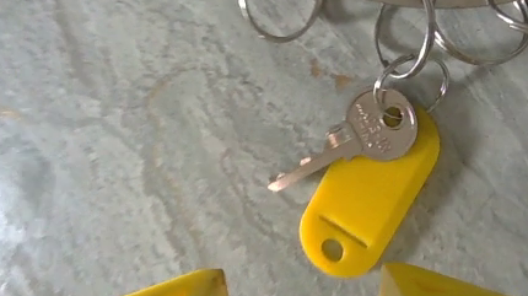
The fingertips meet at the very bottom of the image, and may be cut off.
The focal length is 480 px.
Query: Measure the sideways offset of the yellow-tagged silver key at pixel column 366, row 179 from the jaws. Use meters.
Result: 0.016 meters right
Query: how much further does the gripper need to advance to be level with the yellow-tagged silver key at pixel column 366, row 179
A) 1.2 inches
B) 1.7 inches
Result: A
